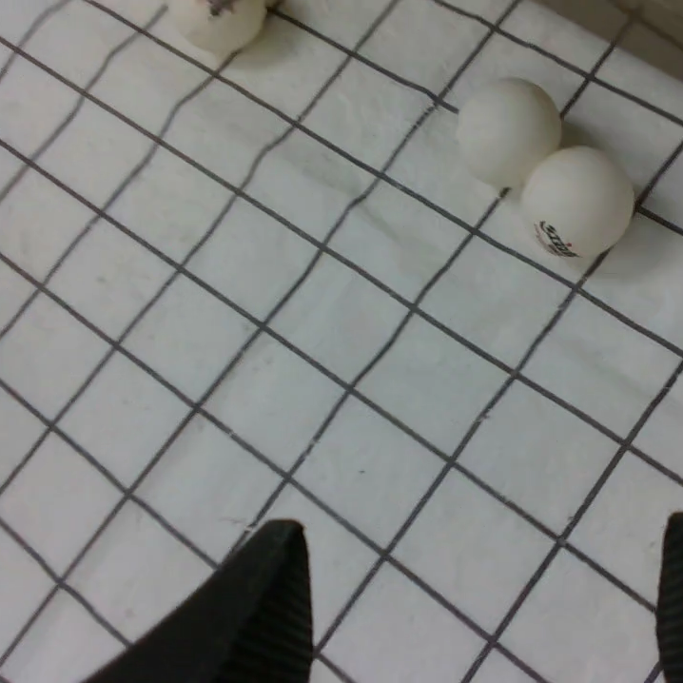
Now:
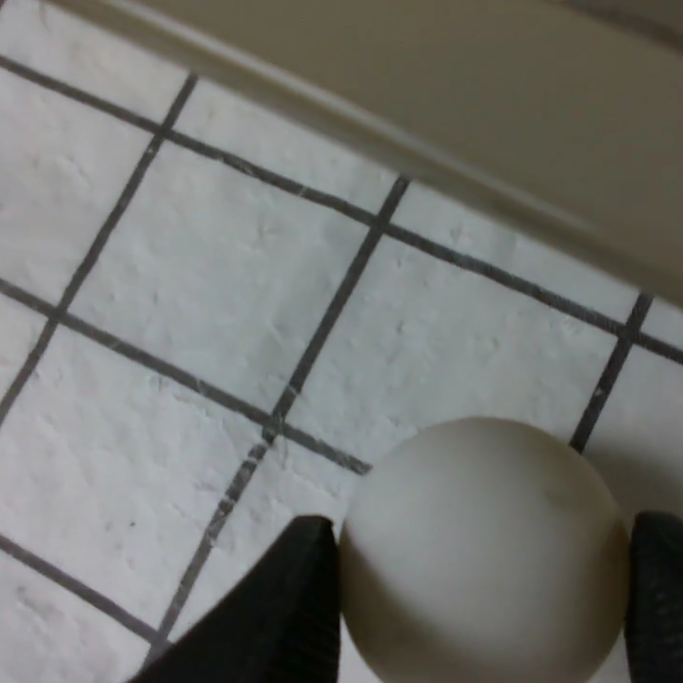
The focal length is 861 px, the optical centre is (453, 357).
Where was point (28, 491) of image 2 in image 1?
[332, 119]
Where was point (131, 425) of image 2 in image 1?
[378, 97]
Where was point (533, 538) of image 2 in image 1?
[533, 98]
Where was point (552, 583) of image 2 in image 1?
[536, 111]
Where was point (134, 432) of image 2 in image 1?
[379, 100]
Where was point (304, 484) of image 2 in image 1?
[447, 124]
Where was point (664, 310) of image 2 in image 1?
[605, 69]
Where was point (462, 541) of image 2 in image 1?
[509, 96]
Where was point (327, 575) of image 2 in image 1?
on the gripper
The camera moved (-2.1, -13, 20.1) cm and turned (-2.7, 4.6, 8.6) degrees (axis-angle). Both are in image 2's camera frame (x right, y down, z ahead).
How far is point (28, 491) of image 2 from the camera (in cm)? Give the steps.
Same point in image 1: (332, 119)
Lens distortion: small
With the camera's turn undone = (332, 119) rotated by (2.7, -4.6, -8.6) degrees = (220, 97)
Disparity in y = 97 - 491 = -394 px
Pixels from centre = 97 - 357 = -260 px
Depth = (focal length · move down - pixels from centre · move ahead) / disparity = (861 · (-13) - (-260) · 20.1) / (-394) = (-11193 - (-5226)) / (-394) = -5967 / (-394) = 15.1 cm
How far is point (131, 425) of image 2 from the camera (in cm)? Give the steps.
Same point in image 1: (378, 97)
Lens distortion: small
With the camera's turn undone = (378, 97) rotated by (2.7, -4.6, -8.6) degrees = (264, 69)
Disparity in y = 69 - 425 = -356 px
Pixels from centre = 69 - 357 = -288 px
Depth = (focal length · move down - pixels from centre · move ahead) / disparity = (861 · (-13) - (-288) · 20.1) / (-356) = (-11193 - (-5788.8)) / (-356) = -5404.2 / (-356) = 15.2 cm
